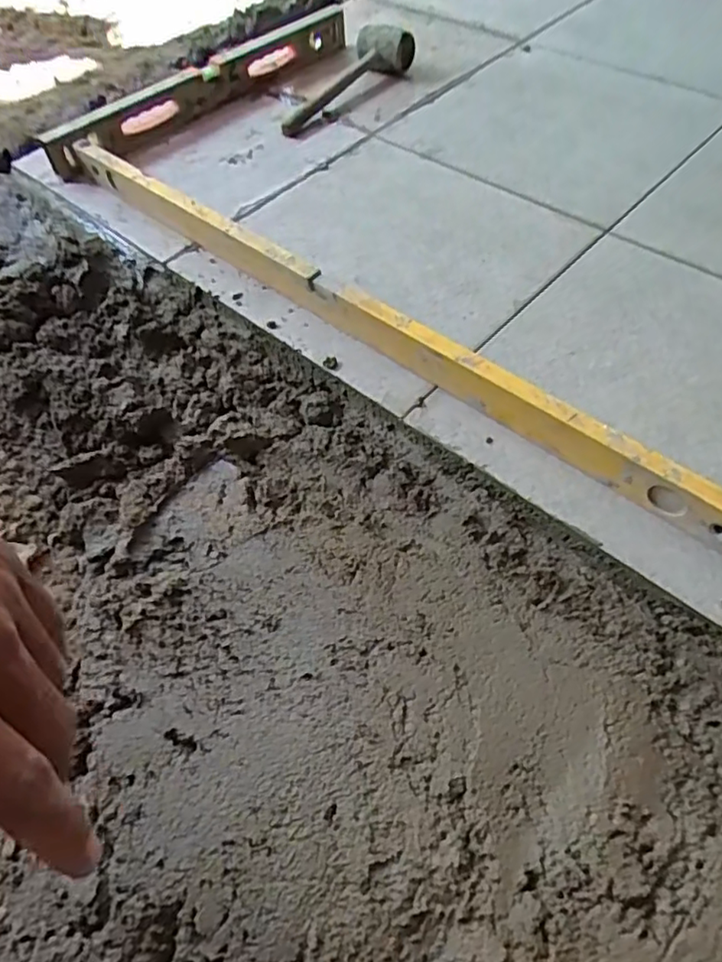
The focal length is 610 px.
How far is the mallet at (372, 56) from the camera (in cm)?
103.6
